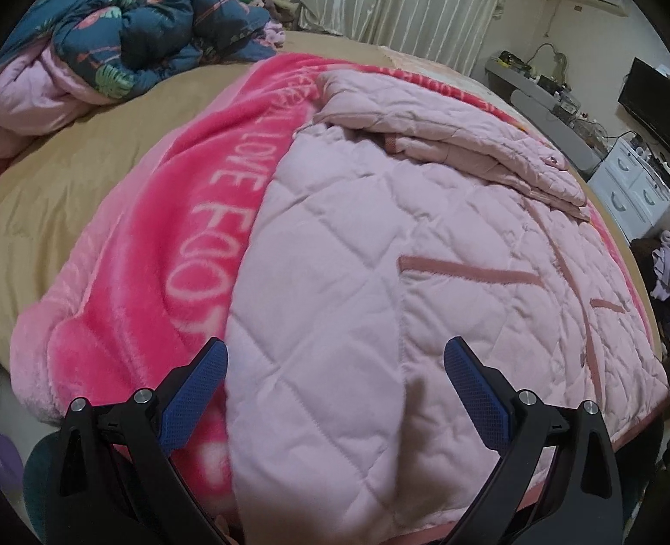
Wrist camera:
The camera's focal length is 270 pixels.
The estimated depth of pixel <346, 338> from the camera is 11.7 centimetres.
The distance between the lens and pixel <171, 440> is 5.6 centimetres.
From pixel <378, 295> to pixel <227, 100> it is 42.8 centimetres.
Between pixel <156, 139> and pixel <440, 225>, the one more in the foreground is pixel <440, 225>.
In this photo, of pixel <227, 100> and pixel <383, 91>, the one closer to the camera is pixel <383, 91>.
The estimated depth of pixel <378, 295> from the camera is 13.5 centimetres.
